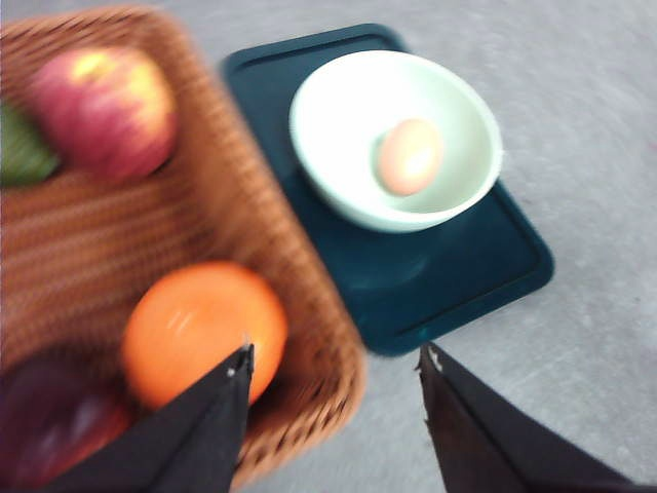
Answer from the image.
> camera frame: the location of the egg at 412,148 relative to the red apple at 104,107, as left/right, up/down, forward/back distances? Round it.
right by 7 inches, down by 0 inches and forward by 4 inches
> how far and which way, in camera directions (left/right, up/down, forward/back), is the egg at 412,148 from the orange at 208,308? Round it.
right by 5 inches, up by 4 inches and forward by 5 inches
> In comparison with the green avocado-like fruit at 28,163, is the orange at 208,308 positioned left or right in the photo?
right
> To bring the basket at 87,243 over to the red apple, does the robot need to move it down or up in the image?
up
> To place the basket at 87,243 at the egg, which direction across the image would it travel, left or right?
right
